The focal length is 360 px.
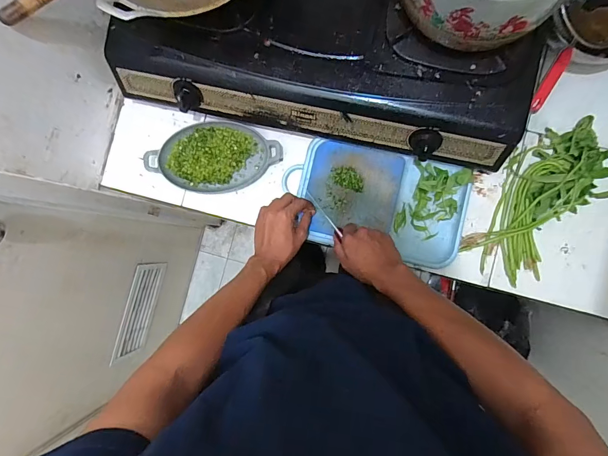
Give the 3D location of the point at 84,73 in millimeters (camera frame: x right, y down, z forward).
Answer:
(-372, -263, 637)

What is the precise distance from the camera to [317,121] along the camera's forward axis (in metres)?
0.62

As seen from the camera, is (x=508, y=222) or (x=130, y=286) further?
(x=130, y=286)

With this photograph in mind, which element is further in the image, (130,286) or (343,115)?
(130,286)

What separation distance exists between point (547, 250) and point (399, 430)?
533 mm

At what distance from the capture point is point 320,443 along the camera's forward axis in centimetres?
26.4

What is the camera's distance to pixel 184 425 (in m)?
0.26

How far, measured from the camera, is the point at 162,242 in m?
1.21

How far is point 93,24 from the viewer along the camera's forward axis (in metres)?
0.62

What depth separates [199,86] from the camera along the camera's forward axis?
24.61 inches

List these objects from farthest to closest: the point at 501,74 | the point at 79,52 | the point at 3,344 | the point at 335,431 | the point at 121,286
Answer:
the point at 121,286, the point at 3,344, the point at 79,52, the point at 501,74, the point at 335,431

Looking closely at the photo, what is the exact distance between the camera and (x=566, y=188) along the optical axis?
1.985ft

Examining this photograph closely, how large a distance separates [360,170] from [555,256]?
38.3cm

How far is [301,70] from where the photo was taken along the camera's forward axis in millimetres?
589

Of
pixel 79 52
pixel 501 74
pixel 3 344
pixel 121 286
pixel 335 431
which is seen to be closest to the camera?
pixel 335 431

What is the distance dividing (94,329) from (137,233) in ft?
0.91

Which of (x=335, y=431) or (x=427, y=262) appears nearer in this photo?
(x=335, y=431)

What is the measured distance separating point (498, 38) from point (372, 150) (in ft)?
0.83

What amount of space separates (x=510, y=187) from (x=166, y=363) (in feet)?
2.04

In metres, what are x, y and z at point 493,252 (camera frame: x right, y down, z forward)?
(0.346, 0.044, 0.646)

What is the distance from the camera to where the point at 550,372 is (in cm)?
86.7

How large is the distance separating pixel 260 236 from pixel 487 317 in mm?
710

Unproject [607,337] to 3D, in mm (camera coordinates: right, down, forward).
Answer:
(619, 223, 715)
